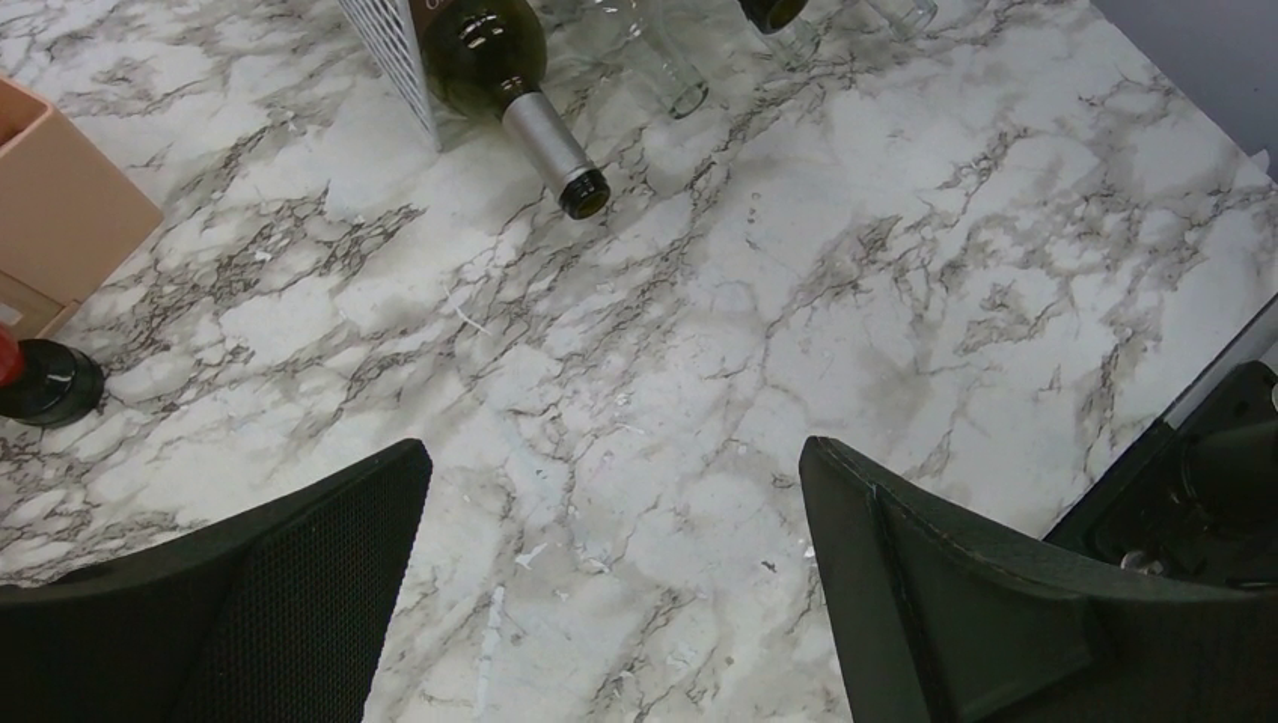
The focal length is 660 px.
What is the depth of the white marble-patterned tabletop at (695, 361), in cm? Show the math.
Real size ≈ 67.4 cm
Endpoints: (101, 361), (1206, 361)
Apparent size = 1206 - 101 = 1105 px
Depth = focal length · real size / apparent size = 660 · 67.4 / 1105 = 40.3 cm
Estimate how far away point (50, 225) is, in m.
0.30
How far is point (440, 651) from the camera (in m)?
0.32
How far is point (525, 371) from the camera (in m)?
0.37
